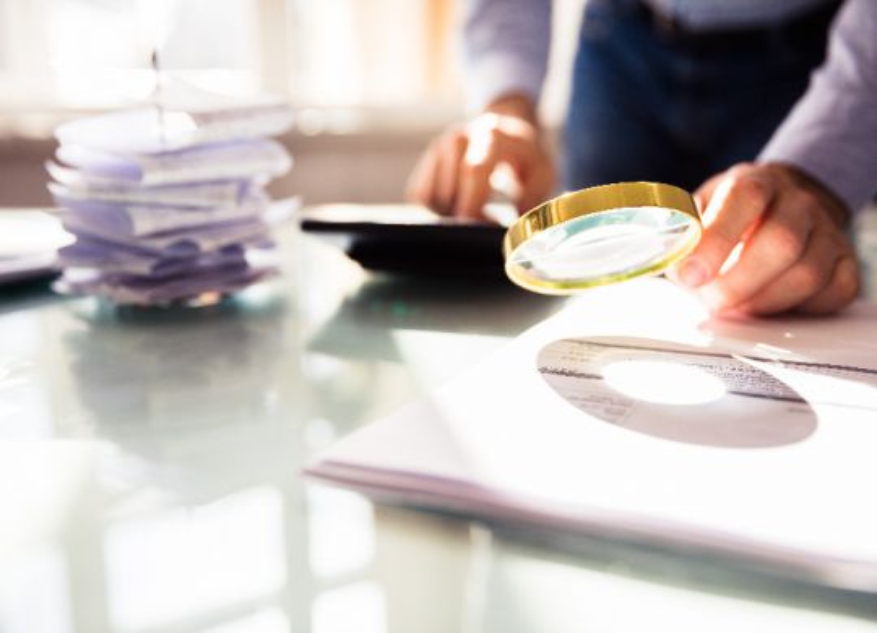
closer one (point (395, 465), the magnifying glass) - Point (395, 465).
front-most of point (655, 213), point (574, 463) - Point (574, 463).
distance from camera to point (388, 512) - 48 cm.
